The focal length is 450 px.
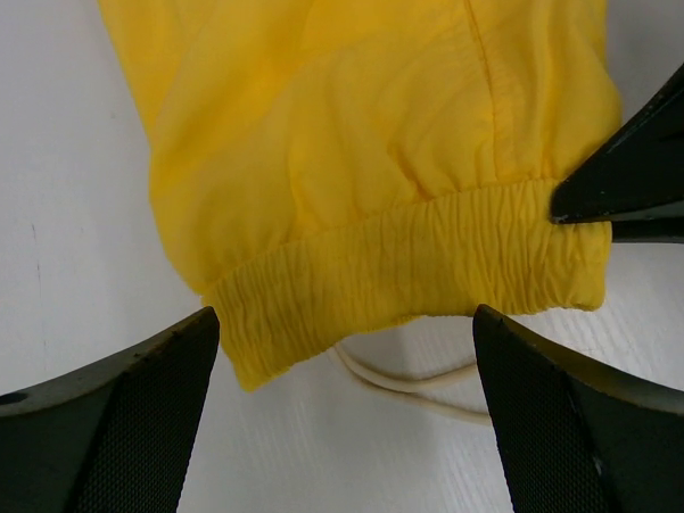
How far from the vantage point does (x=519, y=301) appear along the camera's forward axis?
0.16m

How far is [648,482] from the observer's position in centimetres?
6.2

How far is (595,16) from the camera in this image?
170 mm

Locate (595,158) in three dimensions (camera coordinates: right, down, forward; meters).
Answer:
(0.082, -0.032, 0.141)

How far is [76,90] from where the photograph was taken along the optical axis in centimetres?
28.8

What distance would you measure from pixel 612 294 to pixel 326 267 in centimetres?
14.7

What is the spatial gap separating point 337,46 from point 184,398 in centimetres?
16.9

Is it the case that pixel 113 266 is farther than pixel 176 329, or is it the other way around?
pixel 113 266

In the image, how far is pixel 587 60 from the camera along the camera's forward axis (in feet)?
0.53

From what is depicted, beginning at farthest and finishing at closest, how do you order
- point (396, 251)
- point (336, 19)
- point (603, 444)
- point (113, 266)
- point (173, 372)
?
point (113, 266), point (336, 19), point (396, 251), point (173, 372), point (603, 444)

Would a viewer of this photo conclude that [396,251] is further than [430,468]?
No

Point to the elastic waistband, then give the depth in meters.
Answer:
(402, 272), 0.172 meters

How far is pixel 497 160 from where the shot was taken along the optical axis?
166mm

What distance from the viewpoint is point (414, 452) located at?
22.1 cm

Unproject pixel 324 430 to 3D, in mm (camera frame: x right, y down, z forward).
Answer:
(-9, 91, 230)

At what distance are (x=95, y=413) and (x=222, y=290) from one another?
106 mm

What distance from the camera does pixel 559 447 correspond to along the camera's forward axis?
8.8cm

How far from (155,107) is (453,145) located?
0.16m
